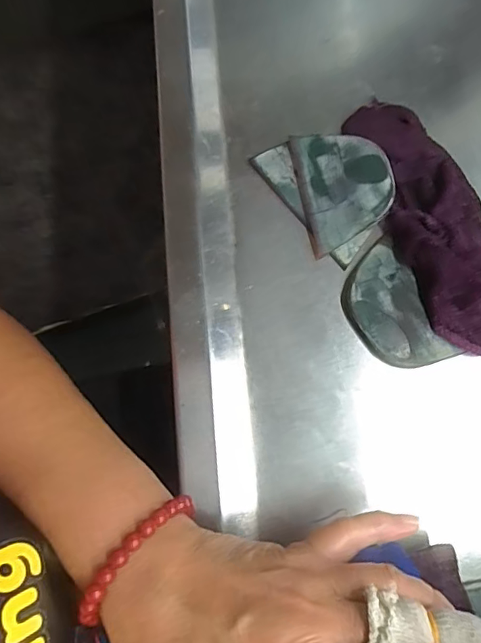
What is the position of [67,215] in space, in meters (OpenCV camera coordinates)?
(-0.335, -0.218, 1.024)

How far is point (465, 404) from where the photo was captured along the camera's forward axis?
0.305 m

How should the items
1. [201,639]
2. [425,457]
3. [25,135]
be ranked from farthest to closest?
[25,135] > [425,457] > [201,639]

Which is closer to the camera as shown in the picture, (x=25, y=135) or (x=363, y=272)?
(x=363, y=272)

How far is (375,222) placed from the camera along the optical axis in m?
0.310

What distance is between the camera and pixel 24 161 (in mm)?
1035

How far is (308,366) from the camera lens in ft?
1.023

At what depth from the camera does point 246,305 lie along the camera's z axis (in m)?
0.323

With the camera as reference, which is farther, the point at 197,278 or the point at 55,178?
the point at 55,178

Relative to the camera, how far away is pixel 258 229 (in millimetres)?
334

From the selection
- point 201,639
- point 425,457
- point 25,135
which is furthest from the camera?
point 25,135

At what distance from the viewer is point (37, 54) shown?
1124 millimetres

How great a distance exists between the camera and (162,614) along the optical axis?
0.677 feet

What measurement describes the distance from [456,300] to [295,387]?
0.378ft

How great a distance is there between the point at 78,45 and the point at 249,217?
964mm

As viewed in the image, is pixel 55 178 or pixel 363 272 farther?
pixel 55 178

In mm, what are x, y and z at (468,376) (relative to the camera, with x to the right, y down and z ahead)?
(149, 34, 305)

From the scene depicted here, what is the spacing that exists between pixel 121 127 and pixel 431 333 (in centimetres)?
83.7

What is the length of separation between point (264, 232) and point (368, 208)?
0.235 ft

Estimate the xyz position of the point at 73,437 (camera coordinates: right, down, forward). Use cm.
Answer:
(-8.1, 5.7, 26.3)

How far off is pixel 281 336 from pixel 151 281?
677 millimetres

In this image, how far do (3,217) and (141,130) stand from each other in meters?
0.330

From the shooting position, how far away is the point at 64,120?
1000mm
